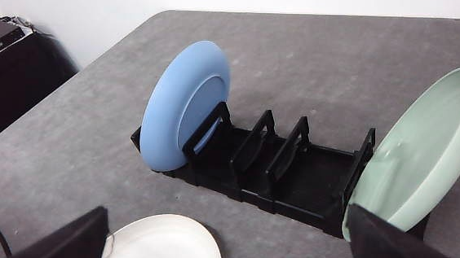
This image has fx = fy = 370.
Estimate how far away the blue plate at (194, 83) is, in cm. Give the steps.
Actual size ≈ 18.4 cm
Edges: (145, 162), (219, 48)
Size in pixels = √((219 - 145)² + (162 - 48)²) = 136 px
Depth = focal length · actual size / size in pixels = 370 · 18.4 / 136 = 50.1 cm
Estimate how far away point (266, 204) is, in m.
0.47
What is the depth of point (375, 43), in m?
0.68
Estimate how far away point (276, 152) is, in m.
0.54
